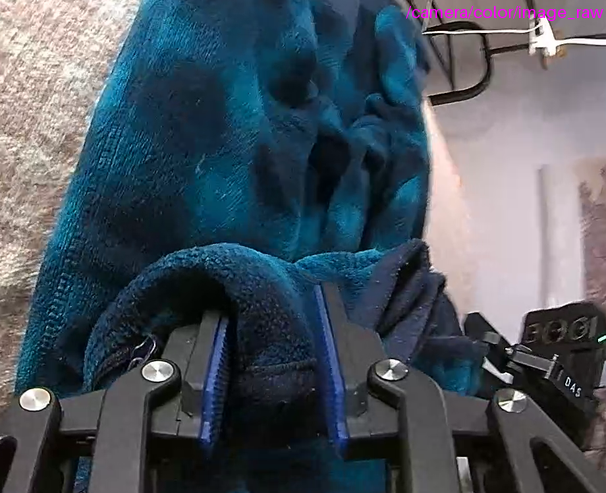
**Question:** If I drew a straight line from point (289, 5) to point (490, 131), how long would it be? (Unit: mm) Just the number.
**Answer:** 1430

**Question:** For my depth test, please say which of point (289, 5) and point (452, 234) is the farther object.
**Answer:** point (452, 234)

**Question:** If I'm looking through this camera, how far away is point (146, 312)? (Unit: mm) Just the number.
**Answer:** 116

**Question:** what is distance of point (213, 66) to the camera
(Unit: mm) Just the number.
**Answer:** 166

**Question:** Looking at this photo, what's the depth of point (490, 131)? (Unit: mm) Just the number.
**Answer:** 1394

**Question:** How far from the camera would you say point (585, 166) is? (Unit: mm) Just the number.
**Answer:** 1138

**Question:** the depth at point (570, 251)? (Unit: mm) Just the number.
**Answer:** 1107

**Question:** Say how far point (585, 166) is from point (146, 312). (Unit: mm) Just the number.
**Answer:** 1479

